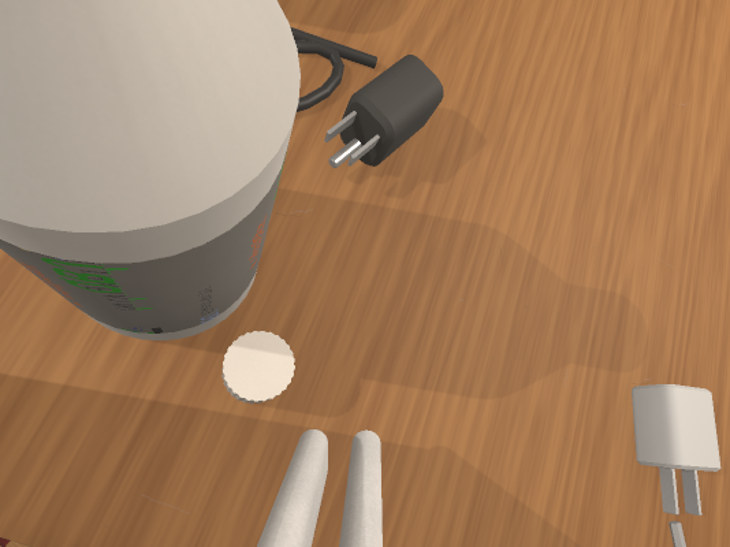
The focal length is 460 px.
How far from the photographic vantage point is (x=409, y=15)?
0.783ft

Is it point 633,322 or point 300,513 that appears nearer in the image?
point 300,513

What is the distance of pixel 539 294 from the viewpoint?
0.213 m

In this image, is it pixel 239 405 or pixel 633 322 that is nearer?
pixel 239 405

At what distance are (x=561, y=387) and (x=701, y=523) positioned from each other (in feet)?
0.304

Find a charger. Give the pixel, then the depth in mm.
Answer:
(676, 438), 186 mm

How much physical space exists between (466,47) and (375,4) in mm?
51

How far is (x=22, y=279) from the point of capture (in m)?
0.155

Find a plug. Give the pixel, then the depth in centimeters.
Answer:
(386,112), 17.7 centimeters

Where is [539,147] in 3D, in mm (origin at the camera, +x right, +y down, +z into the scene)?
(90, -65, 240)

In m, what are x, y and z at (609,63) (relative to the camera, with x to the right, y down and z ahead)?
(0.145, -0.124, 0.275)

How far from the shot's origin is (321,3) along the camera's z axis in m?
0.224

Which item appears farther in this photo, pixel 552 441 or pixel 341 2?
pixel 341 2

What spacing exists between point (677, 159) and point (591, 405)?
0.164 metres

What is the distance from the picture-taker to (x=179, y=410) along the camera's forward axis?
15.6 centimetres

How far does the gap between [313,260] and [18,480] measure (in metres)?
0.116

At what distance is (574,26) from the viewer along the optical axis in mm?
275

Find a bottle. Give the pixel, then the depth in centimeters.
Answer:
[119, 130], 6.2 centimeters

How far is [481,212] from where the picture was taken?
0.711 ft

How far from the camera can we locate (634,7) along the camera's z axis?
11.75 inches

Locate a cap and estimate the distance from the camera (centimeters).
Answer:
(257, 367), 14.4 centimeters
